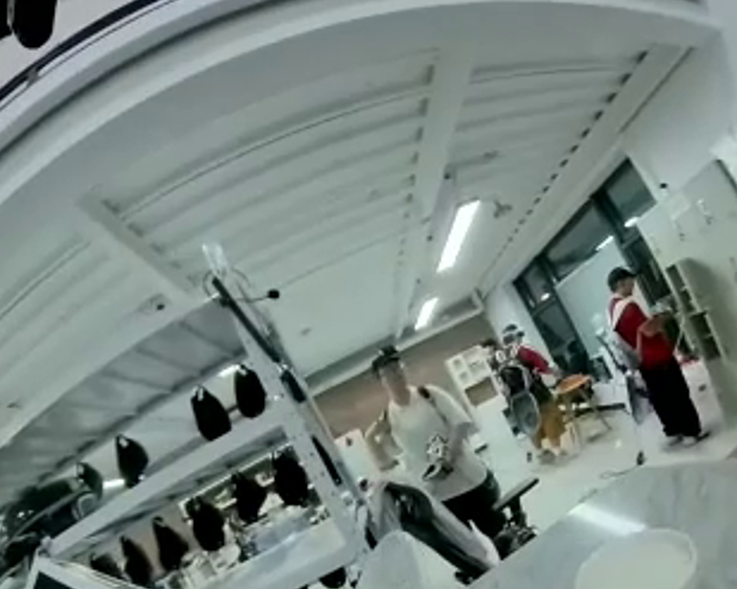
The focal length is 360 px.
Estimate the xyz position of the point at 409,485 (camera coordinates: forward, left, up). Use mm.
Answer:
(982, -112, -572)

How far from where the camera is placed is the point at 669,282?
2445 millimetres

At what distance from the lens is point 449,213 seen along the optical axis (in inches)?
143.24

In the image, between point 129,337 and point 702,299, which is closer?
point 702,299

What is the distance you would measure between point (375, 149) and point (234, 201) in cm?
94.8

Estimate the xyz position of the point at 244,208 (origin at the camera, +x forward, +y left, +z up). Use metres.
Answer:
(2.403, 0.787, 0.566)

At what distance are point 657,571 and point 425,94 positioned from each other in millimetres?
2517

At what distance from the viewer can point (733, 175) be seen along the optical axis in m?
1.801

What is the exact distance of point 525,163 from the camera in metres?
3.416

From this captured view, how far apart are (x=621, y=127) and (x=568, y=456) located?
11.003 ft

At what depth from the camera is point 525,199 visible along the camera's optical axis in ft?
13.524

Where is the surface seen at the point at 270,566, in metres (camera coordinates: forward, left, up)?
(0.966, 0.366, -0.864)

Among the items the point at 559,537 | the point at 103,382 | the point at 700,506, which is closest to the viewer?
the point at 700,506

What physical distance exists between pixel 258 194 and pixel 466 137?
1.542 m

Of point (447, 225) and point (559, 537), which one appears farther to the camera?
point (447, 225)

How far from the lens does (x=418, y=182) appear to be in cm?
293.9

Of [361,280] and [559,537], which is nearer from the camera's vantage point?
[559,537]

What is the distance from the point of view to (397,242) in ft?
12.293

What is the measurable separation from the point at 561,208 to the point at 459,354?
2.223 metres

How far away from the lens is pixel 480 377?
4.398m

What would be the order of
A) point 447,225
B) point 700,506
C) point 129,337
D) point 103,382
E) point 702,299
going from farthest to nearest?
point 447,225 > point 129,337 > point 702,299 > point 103,382 > point 700,506

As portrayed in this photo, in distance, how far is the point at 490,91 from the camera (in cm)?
238.5

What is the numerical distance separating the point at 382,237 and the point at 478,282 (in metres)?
1.883
